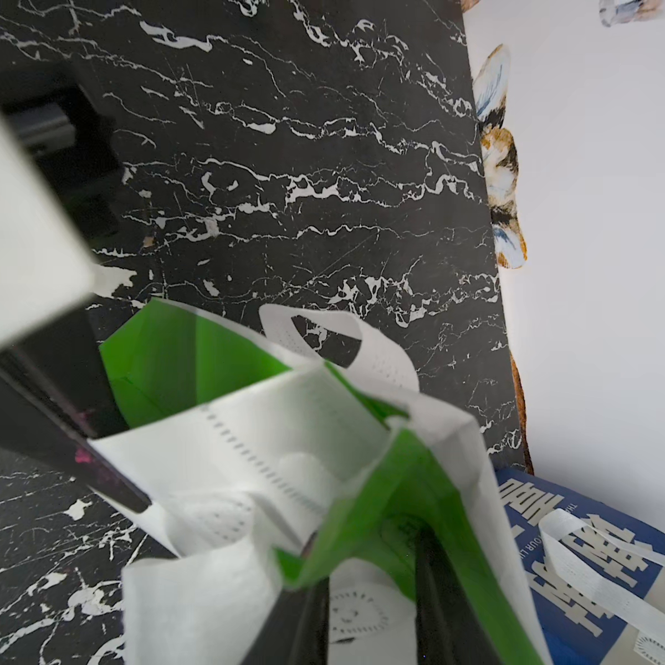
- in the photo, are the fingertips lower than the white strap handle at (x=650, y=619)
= no
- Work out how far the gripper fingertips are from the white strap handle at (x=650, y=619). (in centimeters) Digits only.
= 31.5
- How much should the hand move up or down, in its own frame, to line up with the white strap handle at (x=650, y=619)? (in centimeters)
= down by 21.5
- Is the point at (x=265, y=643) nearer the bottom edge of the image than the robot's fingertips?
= yes
